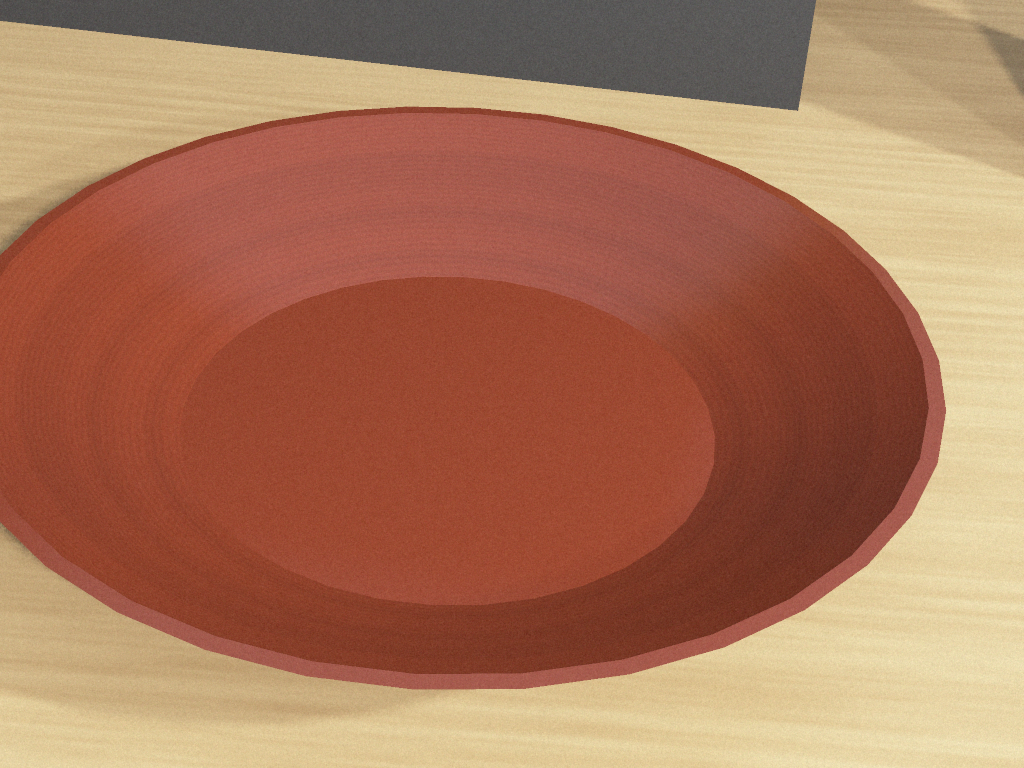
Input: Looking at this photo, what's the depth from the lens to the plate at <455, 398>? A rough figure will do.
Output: Around 33 cm.
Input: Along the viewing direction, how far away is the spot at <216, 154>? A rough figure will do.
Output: Somewhere near 36 cm.
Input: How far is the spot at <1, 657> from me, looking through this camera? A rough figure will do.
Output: Around 27 cm.
